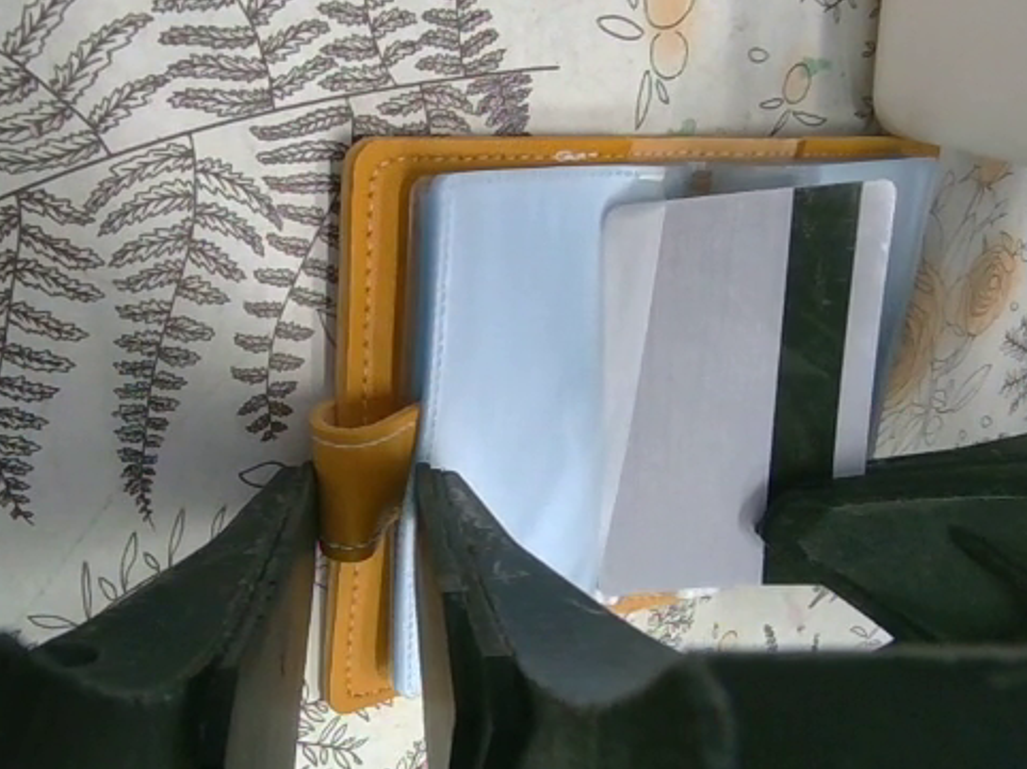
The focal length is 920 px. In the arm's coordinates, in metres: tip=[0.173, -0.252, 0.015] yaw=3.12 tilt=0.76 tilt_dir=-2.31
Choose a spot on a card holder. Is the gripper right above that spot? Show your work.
Card holder: pixel (367, 420)
Spot straight below the gripper: (368, 491)
Offset right in the picture ≈ 0.003 m
Offset up in the picture ≈ 0.010 m
Picture right, in the arm's axes = (cos(yaw), sin(yaw)) = (cos(3.12), sin(3.12)) = (-1.000, 0.022)
Picture up, in the arm's axes = (-sin(yaw), cos(yaw)) = (-0.022, -1.000)
Move = offset right × picture right + offset up × picture up = 0.003 × (-1.000, 0.022) + 0.010 × (-0.022, -1.000) = (-0.003, -0.010) m
Target = tip + move = (0.173, -0.252) + (-0.003, -0.010) = (0.170, -0.262) m
Length of the move = √((-0.003)² + (-0.010)²) = 0.010 m
Lined up (within 0.02 m)? 0.010 < 0.02, so yes
